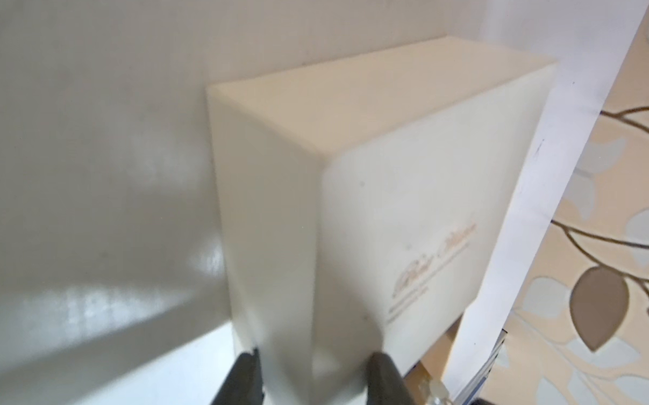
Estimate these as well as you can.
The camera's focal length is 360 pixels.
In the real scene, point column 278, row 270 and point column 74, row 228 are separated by 3.7 cm, point to point.
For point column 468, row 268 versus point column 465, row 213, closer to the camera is point column 465, row 213.
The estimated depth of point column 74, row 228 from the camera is 6.3 cm.
